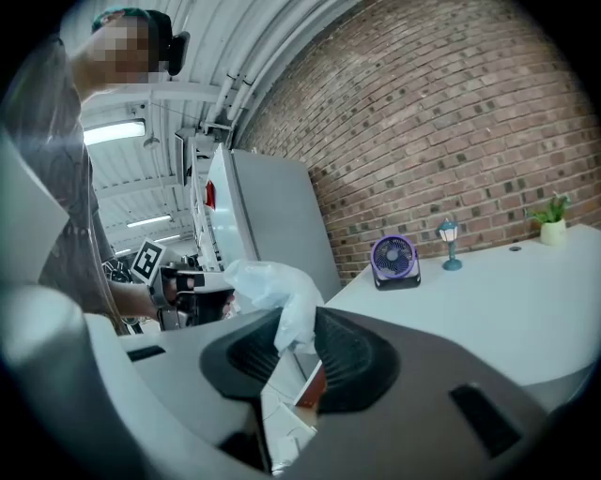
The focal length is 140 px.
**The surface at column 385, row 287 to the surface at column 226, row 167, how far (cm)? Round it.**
Close to 78 cm.

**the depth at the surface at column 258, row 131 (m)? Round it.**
About 1.28 m from the camera.

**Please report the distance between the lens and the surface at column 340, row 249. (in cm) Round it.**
The depth is 92 cm.

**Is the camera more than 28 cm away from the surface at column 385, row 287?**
yes

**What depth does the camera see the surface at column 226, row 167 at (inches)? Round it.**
It's 21 in away.

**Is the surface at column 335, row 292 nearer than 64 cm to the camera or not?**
no

